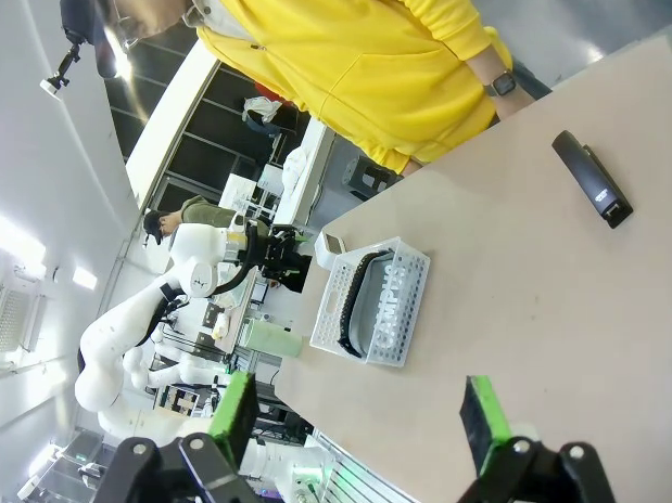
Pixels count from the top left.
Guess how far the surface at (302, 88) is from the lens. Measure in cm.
75 cm

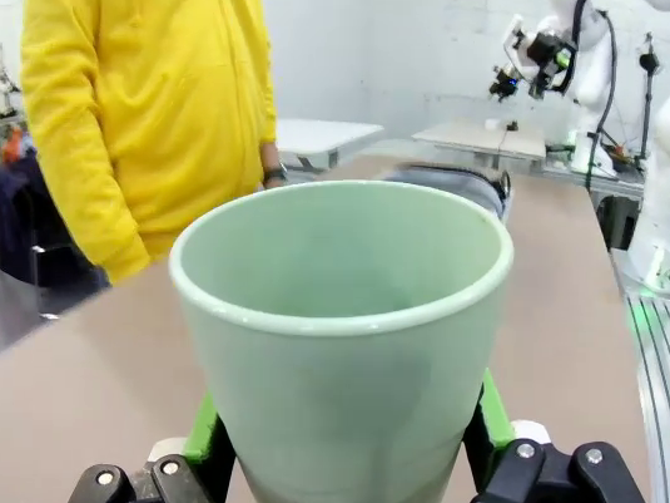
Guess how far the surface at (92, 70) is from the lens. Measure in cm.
52 cm

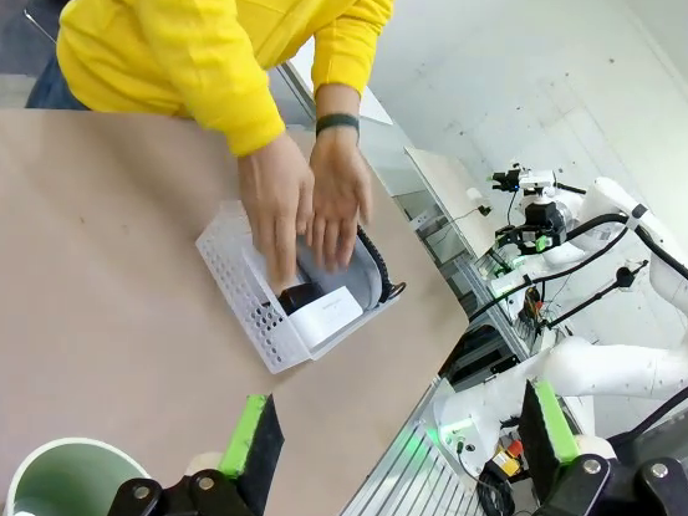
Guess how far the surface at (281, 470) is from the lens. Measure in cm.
46 cm

